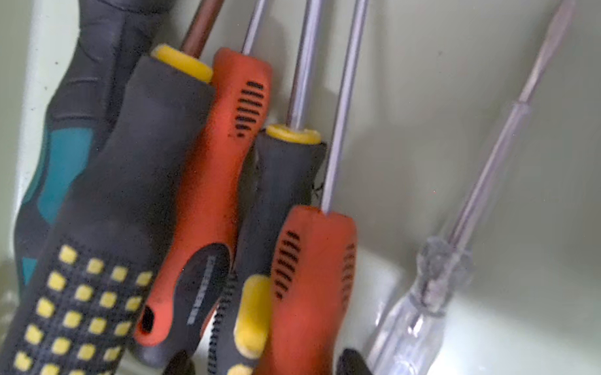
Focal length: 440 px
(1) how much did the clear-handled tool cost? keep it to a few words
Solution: can't tell from the photo
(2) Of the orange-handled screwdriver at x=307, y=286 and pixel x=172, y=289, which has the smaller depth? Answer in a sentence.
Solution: Measured from the camera, the closer of the orange-handled screwdriver at x=307, y=286 and pixel x=172, y=289 is the orange-handled screwdriver at x=307, y=286.
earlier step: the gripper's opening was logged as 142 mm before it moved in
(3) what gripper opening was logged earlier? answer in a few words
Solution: 142 mm
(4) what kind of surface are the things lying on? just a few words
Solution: a smooth, pale surface
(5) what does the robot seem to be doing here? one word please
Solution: grasping
